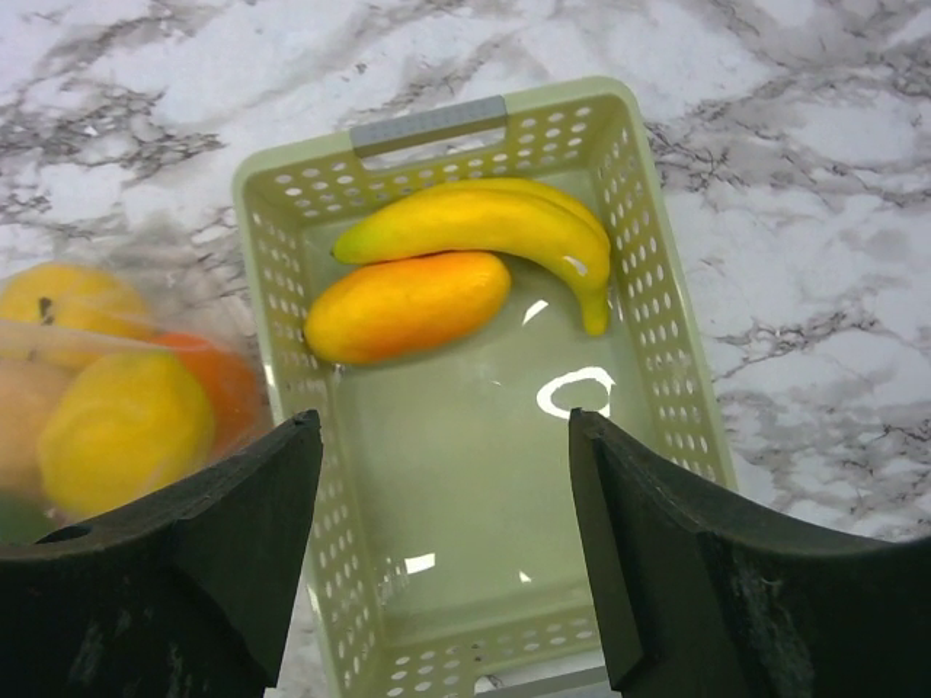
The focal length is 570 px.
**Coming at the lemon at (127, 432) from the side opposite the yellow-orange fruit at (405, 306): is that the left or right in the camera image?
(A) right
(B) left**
(B) left

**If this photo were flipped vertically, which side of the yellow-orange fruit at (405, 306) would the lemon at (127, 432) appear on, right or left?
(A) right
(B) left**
(B) left

